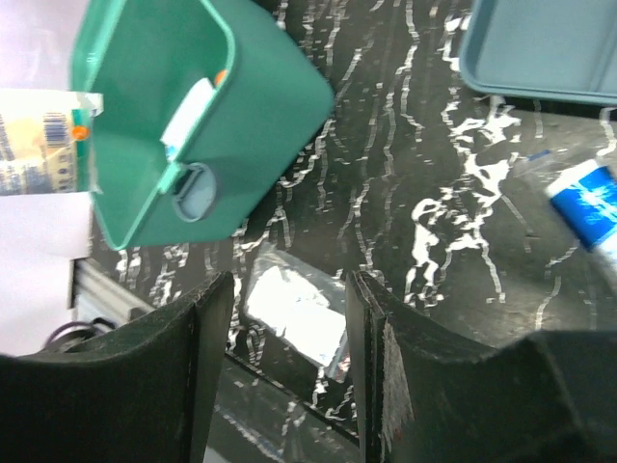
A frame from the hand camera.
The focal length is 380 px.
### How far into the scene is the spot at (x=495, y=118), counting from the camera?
About 0.256 m.

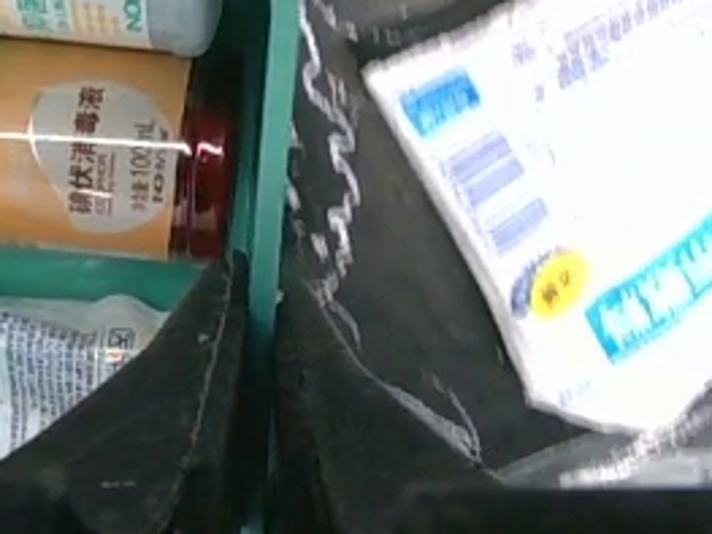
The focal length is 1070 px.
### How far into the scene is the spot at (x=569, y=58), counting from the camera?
About 0.226 m.

